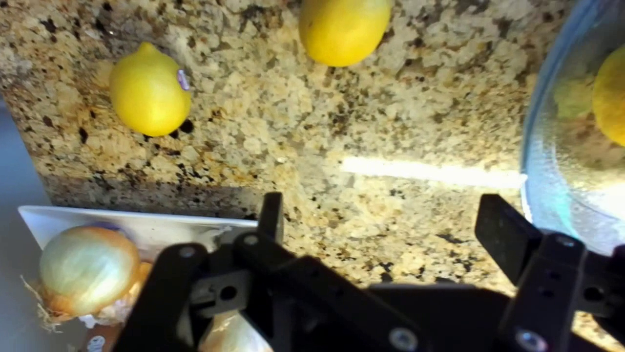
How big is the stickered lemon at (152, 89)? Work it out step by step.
Actual size: about 5.9 cm
Opposite edges: (121, 121), (177, 65)
Apparent size = sqrt((177 - 121)^2 + (121 - 65)^2) = 79 px
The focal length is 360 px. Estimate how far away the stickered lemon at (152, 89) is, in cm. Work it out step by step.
Distance = focal length * actual size / apparent size = 360 * 5.9 / 79 = 26.9 cm
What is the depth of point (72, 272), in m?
0.332
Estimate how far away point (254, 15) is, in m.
0.268
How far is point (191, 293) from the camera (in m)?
0.095
